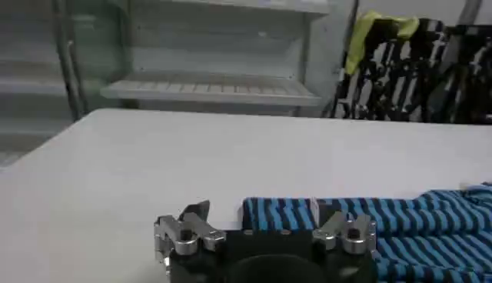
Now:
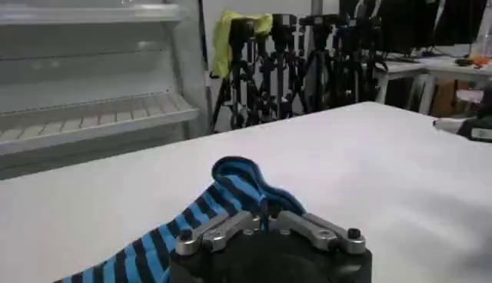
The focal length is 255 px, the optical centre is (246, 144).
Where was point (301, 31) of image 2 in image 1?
[444, 40]
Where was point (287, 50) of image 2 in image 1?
[421, 59]
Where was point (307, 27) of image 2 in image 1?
[453, 37]
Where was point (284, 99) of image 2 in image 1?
[403, 109]
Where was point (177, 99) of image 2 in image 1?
[299, 86]
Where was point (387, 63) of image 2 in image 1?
out of view
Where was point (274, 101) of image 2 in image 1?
[392, 108]
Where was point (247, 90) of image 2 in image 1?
[371, 91]
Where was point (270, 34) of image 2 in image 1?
[409, 40]
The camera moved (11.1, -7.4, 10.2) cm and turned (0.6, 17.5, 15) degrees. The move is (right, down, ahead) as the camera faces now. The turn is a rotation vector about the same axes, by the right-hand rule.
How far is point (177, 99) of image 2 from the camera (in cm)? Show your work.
Match in image 1: (299, 86)
Lens distortion: small
Corrected for the turn = (299, 86) rotated by (-0.6, -17.5, -15) degrees = (205, 88)
Disparity in x = 205 - 177 = 28 px
Pixels from centre = 205 - 246 = -41 px
Depth = (focal length × move right - pixels from centre × move ahead) / disparity = (255 × 11.1 - (-41) × 10.2) / 28 = (2830.5 - (-418.2)) / 28 = 3248.7 / 28 = 116.0 cm
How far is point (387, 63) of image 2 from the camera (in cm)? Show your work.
Match in image 1: out of view, so can't triangulate
Depth by eye ≈ 165.8 cm
